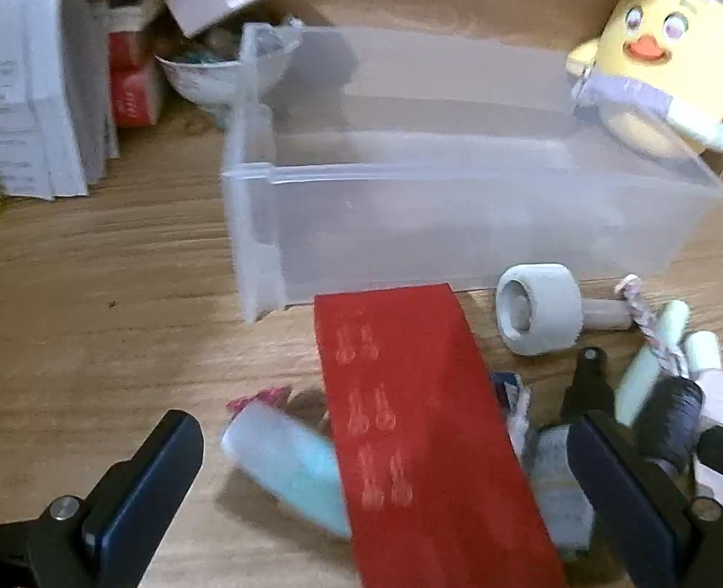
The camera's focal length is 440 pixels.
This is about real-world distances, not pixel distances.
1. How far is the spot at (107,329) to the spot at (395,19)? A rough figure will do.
0.34 m
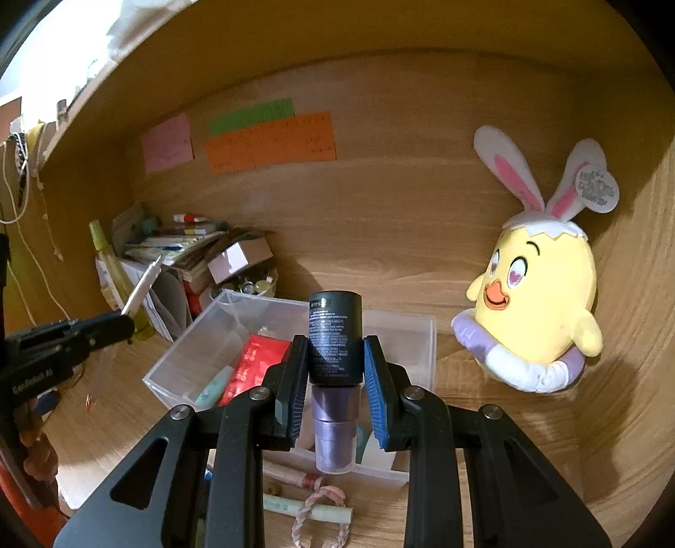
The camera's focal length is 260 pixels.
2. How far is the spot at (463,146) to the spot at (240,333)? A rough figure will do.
0.37 m
